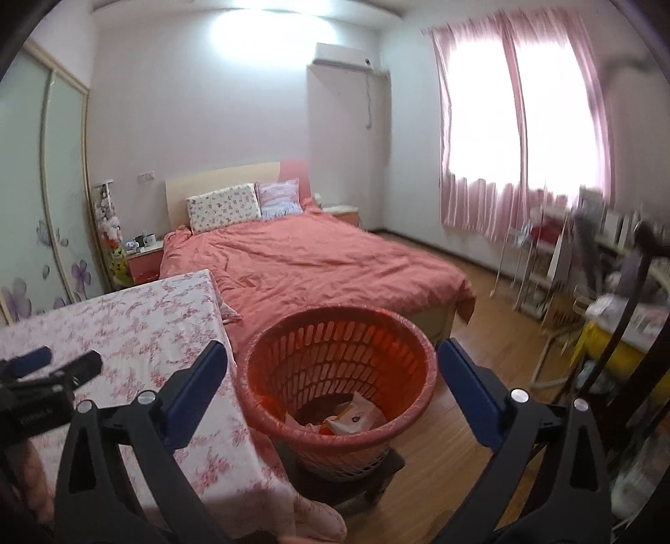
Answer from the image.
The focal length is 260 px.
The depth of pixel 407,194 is 115 inches.
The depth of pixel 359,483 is 14 inches.
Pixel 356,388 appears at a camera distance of 20 inches.
